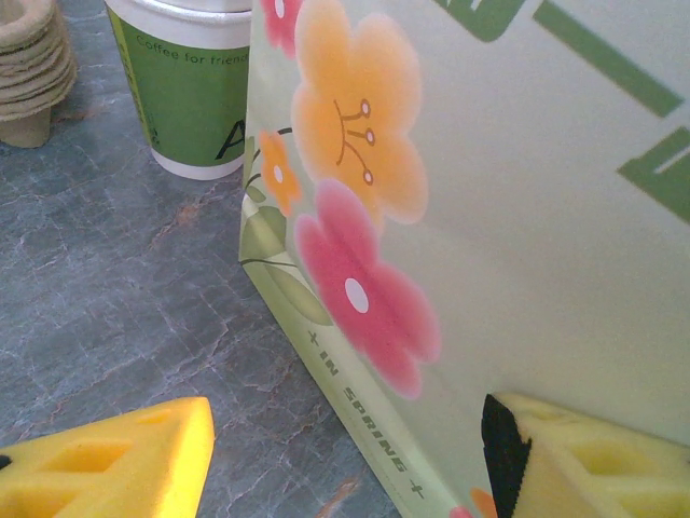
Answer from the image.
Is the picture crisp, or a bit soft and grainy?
A bit soft and grainy.
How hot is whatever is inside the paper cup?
Can't tell from a photo.
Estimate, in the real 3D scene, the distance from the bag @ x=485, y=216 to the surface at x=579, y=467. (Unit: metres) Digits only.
0.044
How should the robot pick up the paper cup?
Grip gently around the side, keeping it upright.
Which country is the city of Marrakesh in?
Marrakesh is in Morocco.
